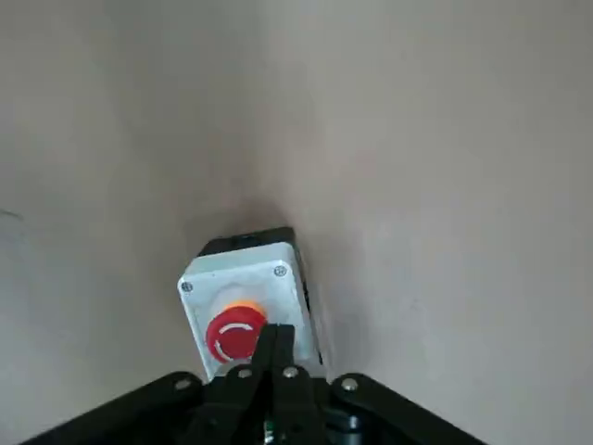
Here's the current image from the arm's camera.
Range to the surface at <312, 267>?
28.1 centimetres
Range to the surface at <31, 307>?
29.7 centimetres
Range to the surface at <278, 139>?
25.0 centimetres
Range to the surface at <79, 54>?
23.5 centimetres
Range to the surface at <488, 163>?
25.1 centimetres
